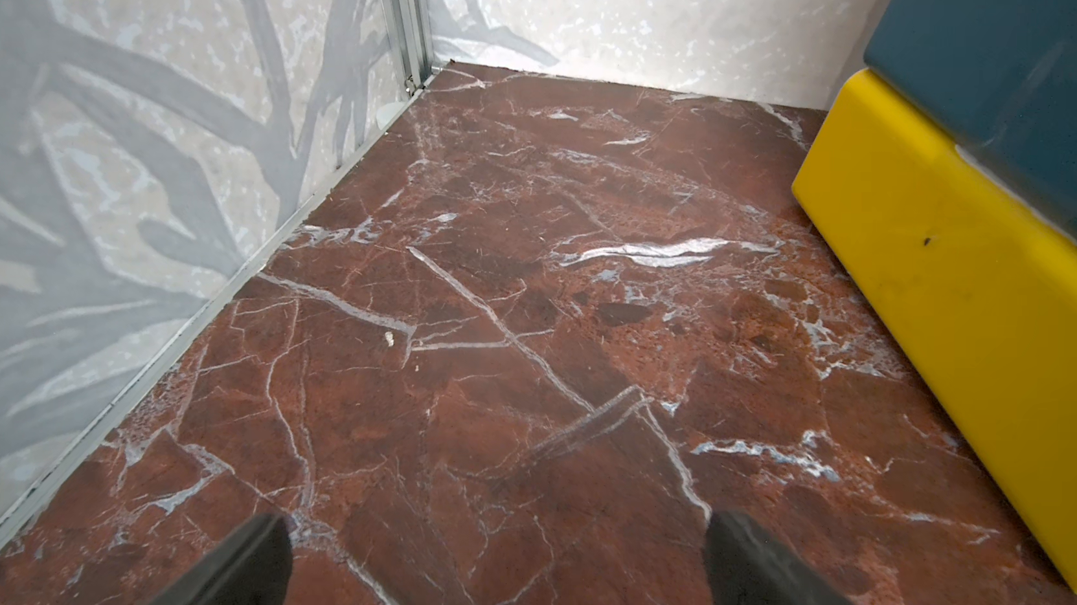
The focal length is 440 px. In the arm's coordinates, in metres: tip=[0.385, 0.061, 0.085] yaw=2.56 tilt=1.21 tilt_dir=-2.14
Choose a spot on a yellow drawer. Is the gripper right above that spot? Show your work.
Yellow drawer: at (997, 304)
Where the gripper would land: (505, 603)
Offset right in the picture ≈ 0.181 m
Offset up in the picture ≈ 0.076 m
Picture right, in the arm's axes = (cos(yaw), sin(yaw)) = (cos(2.56), sin(2.56)) = (-0.836, 0.549)
Picture up, in the arm's axes = (-sin(yaw), cos(yaw)) = (-0.549, -0.836)
Move = offset right × picture right + offset up × picture up = 0.181 × (-0.836, 0.549) + 0.076 × (-0.549, -0.836) = (-0.193, 0.036) m
New position = tip + move = (0.385, 0.061) + (-0.193, 0.036) = (0.192, 0.097) m
Length of the move = √((-0.193)² + 0.036²) = 0.196 m
Lined up (within 0.02 m)? 0.196 ≥ 0.02, so no
